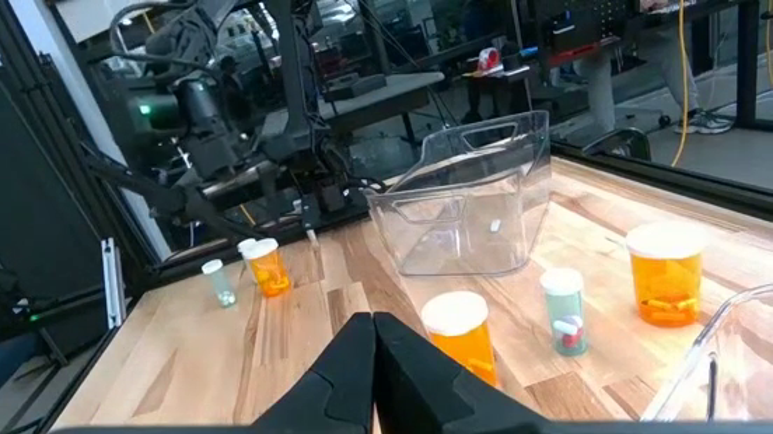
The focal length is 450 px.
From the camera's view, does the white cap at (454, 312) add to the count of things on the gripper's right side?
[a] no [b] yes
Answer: [b]
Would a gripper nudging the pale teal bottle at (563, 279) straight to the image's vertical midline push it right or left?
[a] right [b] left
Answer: [b]
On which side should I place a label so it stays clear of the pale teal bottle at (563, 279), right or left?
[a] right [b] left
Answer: [b]
